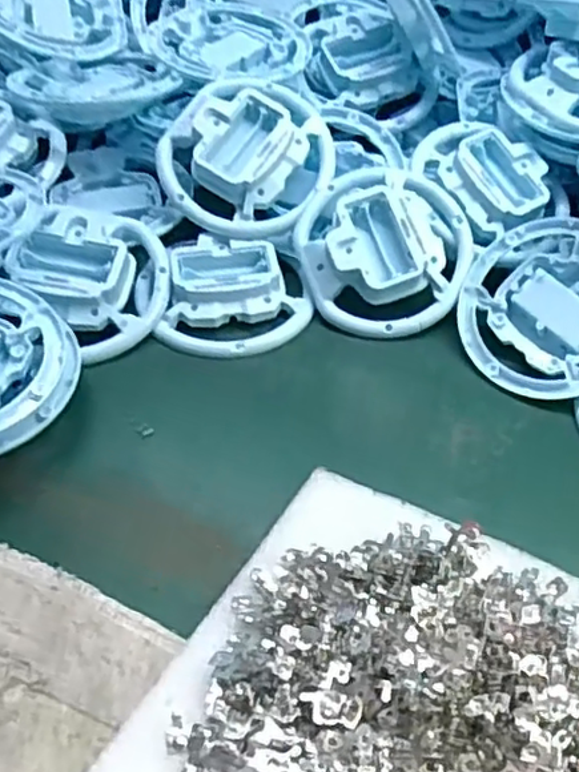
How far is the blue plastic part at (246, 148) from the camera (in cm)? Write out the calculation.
Opposite edges: (155, 158), (336, 158)
True size ≈ 10.9 cm
Size in the image = 336 - 155 = 181 px
Focal length ≈ 780 px
Distance = focal length * true size / size in the image = 780 * 10.9 / 181 = 47.0 cm
